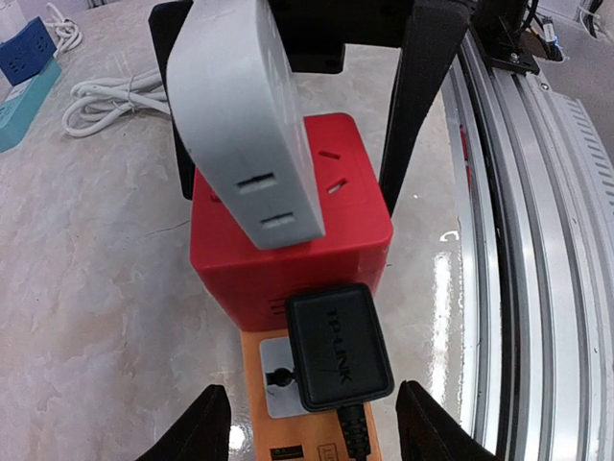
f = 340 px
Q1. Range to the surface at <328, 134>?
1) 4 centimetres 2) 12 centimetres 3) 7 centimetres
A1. 2) 12 centimetres

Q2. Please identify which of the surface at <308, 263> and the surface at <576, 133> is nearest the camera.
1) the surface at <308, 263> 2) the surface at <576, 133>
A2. 1) the surface at <308, 263>

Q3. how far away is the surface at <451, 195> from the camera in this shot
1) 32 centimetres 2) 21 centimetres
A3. 2) 21 centimetres

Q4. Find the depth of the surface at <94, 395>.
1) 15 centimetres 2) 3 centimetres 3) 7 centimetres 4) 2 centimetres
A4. 1) 15 centimetres

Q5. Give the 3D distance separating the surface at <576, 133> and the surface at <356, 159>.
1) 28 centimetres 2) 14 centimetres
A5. 1) 28 centimetres

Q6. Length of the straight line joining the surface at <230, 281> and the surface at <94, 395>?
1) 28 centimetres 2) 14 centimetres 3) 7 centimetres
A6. 2) 14 centimetres

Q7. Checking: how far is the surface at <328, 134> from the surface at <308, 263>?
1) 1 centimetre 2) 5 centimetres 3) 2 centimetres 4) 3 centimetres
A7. 2) 5 centimetres

